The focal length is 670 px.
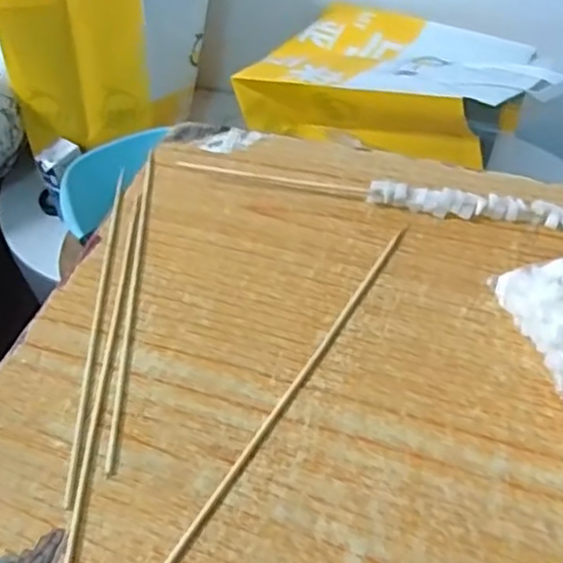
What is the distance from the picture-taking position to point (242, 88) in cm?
96.0

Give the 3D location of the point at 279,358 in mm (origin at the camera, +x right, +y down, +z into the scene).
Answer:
(-1, 51, 439)

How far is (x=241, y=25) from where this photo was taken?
1.178 m

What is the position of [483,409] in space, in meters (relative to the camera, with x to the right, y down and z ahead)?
(0.122, 0.078, 0.403)

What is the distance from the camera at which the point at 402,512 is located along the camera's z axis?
366 mm

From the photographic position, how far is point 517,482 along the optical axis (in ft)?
1.229

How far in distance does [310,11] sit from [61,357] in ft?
2.976

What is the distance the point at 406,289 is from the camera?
1.537 feet

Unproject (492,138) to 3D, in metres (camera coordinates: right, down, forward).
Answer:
(0.356, -0.239, 1.156)

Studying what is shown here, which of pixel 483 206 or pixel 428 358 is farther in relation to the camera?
pixel 483 206

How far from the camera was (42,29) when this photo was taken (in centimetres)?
95.2

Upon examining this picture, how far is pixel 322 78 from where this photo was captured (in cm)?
87.9

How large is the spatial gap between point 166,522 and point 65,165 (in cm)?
77.3

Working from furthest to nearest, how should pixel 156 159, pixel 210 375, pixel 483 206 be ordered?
pixel 156 159, pixel 483 206, pixel 210 375

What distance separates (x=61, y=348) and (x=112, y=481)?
0.111 metres

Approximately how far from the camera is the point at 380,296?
1.529ft

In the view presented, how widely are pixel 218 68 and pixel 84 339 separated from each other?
33.94 inches

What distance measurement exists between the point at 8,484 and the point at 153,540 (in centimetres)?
9.8

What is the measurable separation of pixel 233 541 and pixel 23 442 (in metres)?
0.149

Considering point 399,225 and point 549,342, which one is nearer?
point 549,342

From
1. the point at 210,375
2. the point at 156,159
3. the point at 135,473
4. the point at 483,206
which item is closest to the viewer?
the point at 135,473

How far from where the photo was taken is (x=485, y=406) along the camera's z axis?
404mm

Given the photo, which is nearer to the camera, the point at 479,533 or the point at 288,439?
the point at 479,533
